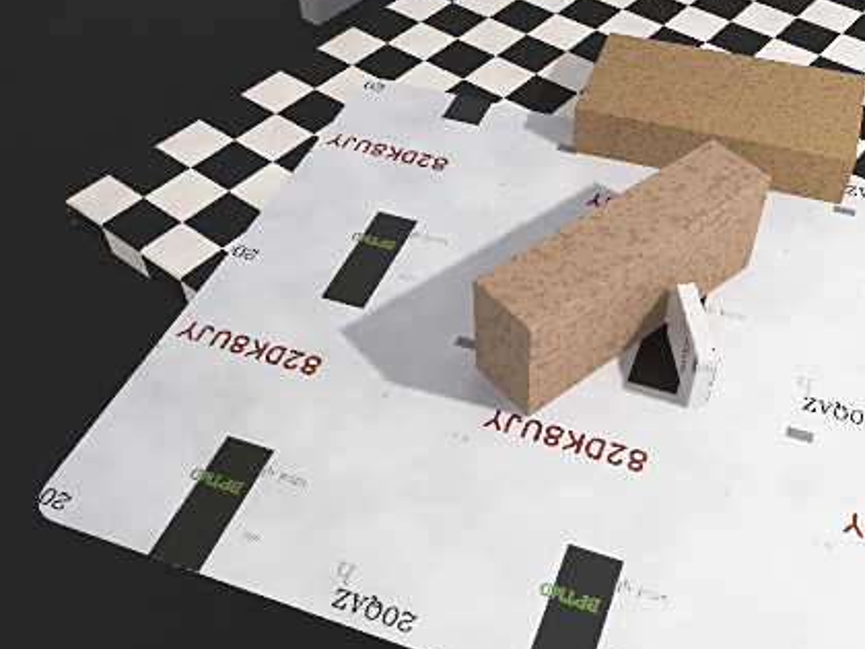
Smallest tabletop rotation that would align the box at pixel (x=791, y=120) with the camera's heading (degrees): 65 degrees
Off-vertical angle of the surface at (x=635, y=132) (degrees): 0 degrees
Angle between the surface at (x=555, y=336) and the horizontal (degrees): 90 degrees
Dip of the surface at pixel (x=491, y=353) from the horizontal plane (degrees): 90 degrees
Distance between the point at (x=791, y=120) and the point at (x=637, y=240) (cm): 22 centimeters
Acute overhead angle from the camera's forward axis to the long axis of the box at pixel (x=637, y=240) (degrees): 57 degrees
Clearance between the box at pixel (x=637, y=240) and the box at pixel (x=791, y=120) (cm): 6 centimeters
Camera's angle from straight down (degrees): 42 degrees
